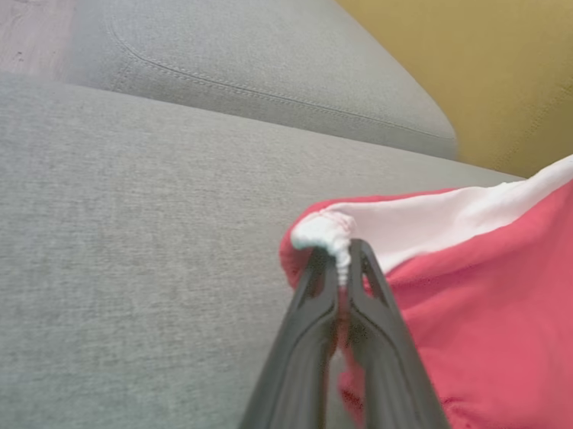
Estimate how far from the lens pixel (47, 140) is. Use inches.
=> 7.3in
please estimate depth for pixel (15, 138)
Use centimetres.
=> 18.1cm
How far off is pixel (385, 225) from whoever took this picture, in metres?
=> 0.137m
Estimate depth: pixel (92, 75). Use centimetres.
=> 40.6cm
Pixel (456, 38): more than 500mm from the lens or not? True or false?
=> True
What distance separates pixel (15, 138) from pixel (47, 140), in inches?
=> 0.5in
